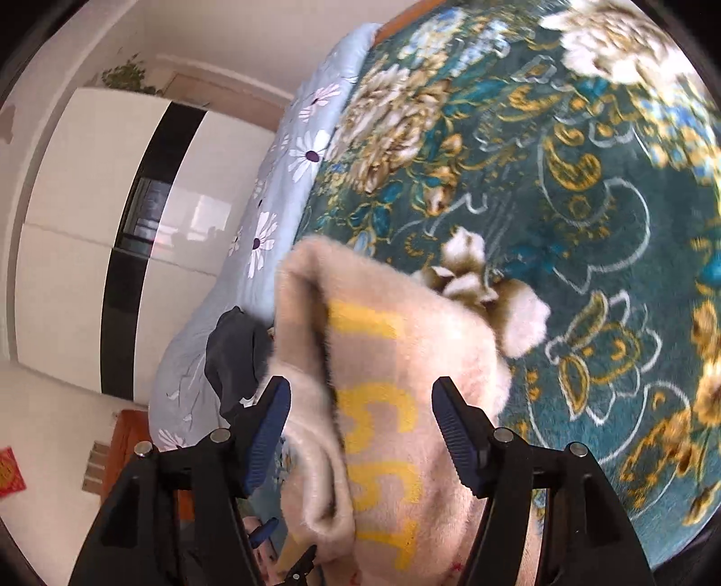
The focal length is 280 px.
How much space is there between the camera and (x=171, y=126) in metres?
1.10

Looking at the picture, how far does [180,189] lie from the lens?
1270 mm

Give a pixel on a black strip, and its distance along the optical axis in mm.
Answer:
(126, 235), 1160 mm

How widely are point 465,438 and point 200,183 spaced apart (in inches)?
69.80

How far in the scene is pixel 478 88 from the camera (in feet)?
0.76

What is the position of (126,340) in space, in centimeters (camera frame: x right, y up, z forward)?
(-148.4, -20.1, 128.3)

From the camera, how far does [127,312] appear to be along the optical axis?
4.130ft

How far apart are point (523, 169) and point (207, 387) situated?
1.04m

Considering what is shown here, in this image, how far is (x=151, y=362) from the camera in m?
1.40

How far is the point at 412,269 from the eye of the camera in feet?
0.92

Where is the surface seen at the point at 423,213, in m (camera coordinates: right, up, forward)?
(0.068, 0.102, 0.281)

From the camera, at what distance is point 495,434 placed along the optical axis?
0.07 m

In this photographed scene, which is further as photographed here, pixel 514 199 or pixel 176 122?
pixel 176 122

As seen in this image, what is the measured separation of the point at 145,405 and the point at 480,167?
215.0 centimetres

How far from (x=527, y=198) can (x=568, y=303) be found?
92 millimetres

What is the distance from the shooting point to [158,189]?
3.932 ft

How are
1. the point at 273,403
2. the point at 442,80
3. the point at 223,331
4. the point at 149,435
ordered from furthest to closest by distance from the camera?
the point at 149,435
the point at 223,331
the point at 442,80
the point at 273,403

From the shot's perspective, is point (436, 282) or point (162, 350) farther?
point (162, 350)

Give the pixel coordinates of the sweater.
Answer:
[388, 383]
